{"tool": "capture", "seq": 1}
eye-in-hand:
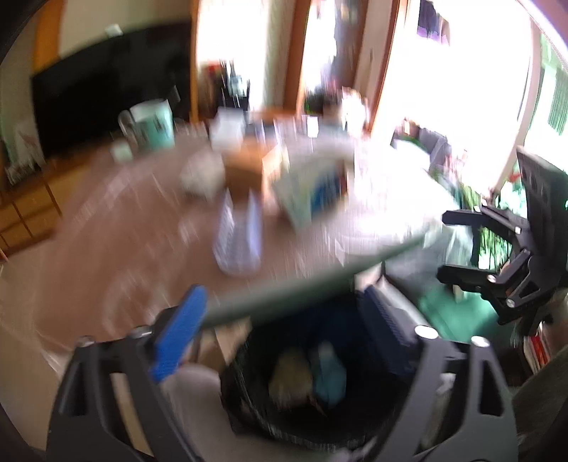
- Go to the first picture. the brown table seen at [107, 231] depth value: 0.209 m
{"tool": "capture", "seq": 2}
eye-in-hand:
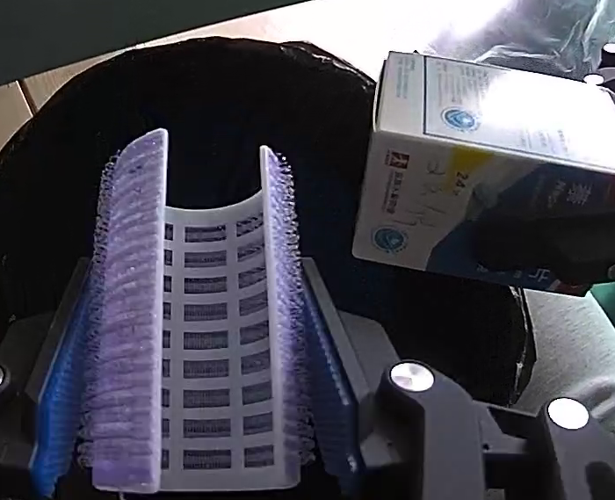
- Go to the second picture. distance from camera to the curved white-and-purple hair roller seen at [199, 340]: 0.093 m
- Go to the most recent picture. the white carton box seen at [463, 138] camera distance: 0.124 m
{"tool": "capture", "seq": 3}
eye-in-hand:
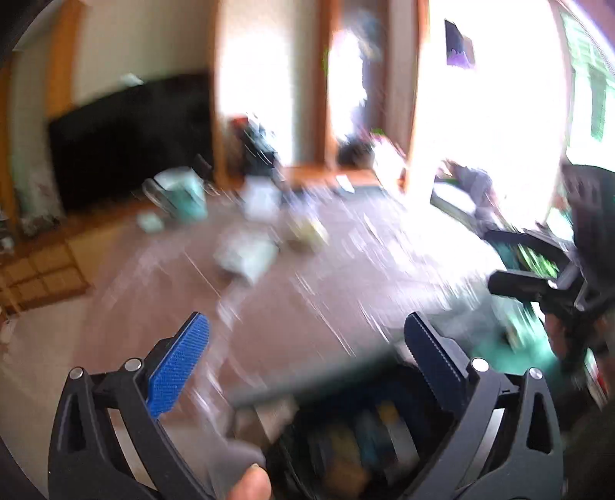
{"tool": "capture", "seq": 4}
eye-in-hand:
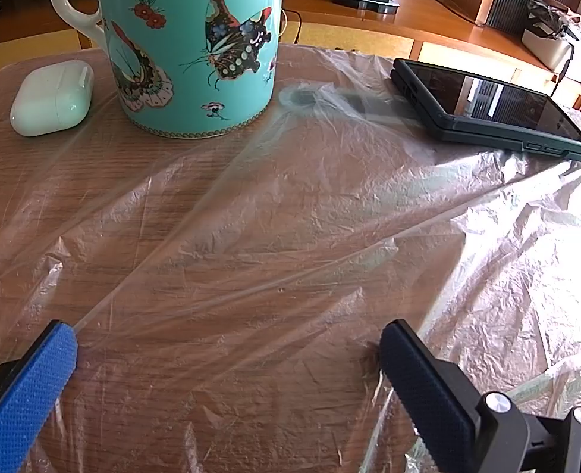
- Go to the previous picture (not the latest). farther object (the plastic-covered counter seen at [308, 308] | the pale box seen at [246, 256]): the pale box
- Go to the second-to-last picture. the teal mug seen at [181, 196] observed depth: 0.389 m
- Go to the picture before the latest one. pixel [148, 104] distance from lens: 0.953 m
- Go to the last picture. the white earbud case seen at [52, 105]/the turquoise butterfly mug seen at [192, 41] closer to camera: the turquoise butterfly mug
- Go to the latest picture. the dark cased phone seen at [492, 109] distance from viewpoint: 0.192 m
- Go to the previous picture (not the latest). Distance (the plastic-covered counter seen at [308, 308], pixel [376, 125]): 1.991 m
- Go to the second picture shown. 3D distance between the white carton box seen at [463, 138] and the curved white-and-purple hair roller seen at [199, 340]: 0.076 m
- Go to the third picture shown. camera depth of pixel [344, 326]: 0.238 m
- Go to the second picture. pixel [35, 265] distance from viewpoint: 0.187 m
